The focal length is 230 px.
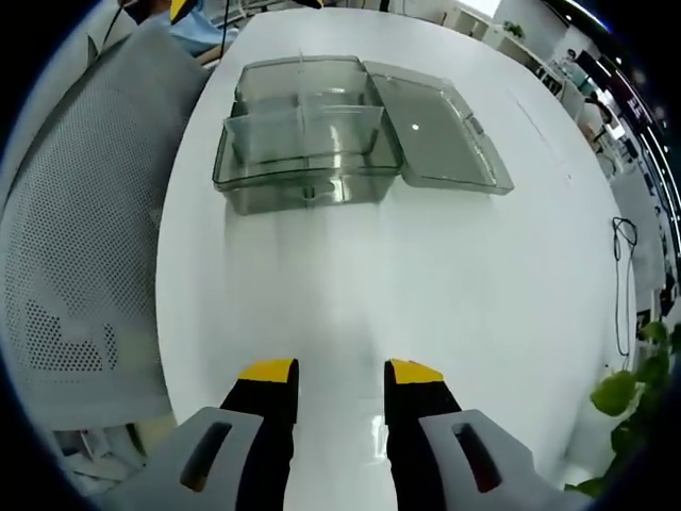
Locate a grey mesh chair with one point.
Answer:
[75,235]

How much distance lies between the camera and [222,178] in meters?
0.115

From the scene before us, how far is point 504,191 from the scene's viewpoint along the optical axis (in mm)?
151

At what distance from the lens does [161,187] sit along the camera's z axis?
0.559 ft

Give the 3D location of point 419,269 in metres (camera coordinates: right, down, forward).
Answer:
(0.058, 0.007, 0.158)

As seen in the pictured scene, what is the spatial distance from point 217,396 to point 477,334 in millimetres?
202

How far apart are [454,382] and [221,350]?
17.3cm

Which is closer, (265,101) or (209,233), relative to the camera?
(209,233)

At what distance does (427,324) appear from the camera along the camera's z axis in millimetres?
148

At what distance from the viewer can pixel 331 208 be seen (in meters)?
0.165

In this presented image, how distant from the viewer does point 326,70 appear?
172mm

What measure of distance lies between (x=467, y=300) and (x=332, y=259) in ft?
0.362

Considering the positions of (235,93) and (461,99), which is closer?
(235,93)

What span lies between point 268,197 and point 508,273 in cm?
20.8

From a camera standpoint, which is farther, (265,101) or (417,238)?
(265,101)

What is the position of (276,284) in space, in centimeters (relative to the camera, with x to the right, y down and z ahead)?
(-4.4, 1.6, 14.7)

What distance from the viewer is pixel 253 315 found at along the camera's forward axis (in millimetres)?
140

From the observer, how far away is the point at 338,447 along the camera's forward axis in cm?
12.0
